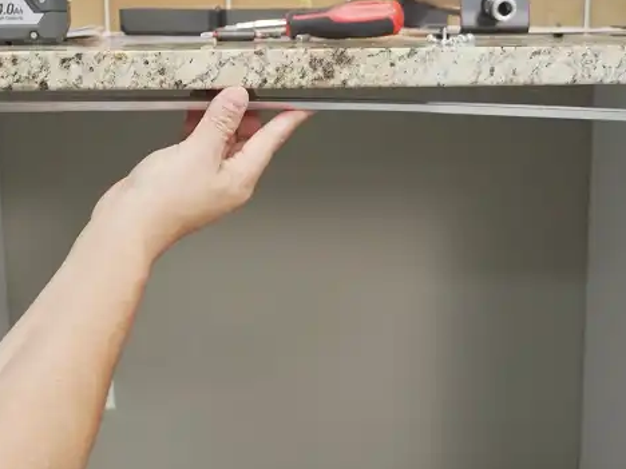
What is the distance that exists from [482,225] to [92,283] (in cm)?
63

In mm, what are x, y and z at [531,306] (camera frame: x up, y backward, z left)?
(-84, -1090, -254)

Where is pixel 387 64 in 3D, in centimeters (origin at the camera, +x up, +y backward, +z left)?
(10, -57, -4)

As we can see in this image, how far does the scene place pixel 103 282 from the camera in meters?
0.52

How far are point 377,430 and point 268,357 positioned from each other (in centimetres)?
16

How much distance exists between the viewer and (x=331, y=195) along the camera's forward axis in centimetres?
105

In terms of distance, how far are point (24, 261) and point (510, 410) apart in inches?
23.2

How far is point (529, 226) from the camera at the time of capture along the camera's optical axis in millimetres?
1070

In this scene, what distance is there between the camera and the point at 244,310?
1078 mm

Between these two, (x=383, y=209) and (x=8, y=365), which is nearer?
(x=8, y=365)

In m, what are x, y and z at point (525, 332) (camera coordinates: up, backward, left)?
(-0.11, -1.10, -0.25)

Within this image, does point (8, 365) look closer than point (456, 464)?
Yes

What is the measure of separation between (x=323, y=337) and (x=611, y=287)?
0.32 metres

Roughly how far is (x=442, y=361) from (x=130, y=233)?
0.63m

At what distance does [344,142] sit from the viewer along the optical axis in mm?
1041

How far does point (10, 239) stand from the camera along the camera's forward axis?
1.05 metres

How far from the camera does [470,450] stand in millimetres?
1122

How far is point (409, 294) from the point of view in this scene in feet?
3.54

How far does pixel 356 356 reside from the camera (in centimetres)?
109

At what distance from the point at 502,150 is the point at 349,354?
11.5 inches

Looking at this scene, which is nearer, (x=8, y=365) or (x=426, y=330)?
(x=8, y=365)
